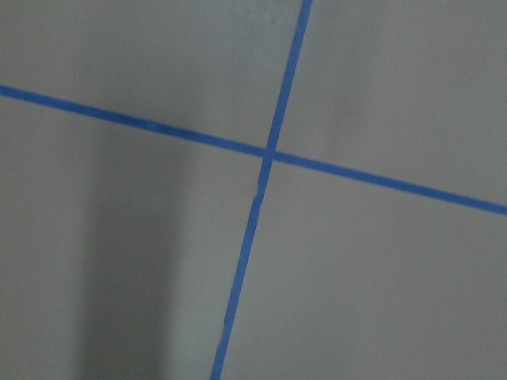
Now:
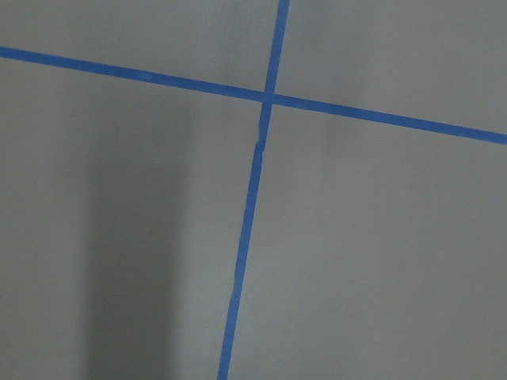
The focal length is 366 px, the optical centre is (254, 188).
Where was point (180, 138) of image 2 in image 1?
[180, 187]
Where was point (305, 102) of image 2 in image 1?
[304, 160]
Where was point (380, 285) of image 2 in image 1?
[365, 341]
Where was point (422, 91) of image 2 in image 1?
[418, 157]
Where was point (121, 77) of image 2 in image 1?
[127, 125]
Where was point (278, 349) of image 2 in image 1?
out of view
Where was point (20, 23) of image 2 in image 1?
[31, 65]
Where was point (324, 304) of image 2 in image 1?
[309, 356]
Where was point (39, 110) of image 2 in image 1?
[44, 151]
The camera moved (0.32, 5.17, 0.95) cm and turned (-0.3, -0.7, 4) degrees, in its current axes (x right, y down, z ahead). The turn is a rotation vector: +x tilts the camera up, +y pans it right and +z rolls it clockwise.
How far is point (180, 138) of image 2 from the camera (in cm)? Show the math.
Same point in image 1: (180, 187)
Lens distortion: small
Without the rotation = (180, 187) rotated by (0.3, 0.7, -4) degrees = (185, 190)
Shift in y = 190 - 138 = 52 px
Pixels from centre = 190 - 188 = 2 px
Depth = (focal length × move down - pixels from centre × move ahead) / shift = (366 × 5.17 - 2 × 0.95) / 52 = (1892.22 - 1.9) / 52 = 1890.32 / 52 = 36.4 cm
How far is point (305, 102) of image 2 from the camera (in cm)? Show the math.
Same point in image 1: (304, 160)
Lens distortion: small
Without the rotation = (304, 160) rotated by (0.3, 0.7, -4) degrees = (306, 154)
Shift in y = 154 - 102 = 52 px
Pixels from centre = 154 - 188 = -34 px
Depth = (focal length × move down - pixels from centre × move ahead) / shift = (366 × 5.17 - (-34) × 0.95) / 52 = (1892.22 - (-32.3)) / 52 = 1924.52 / 52 = 37.0 cm
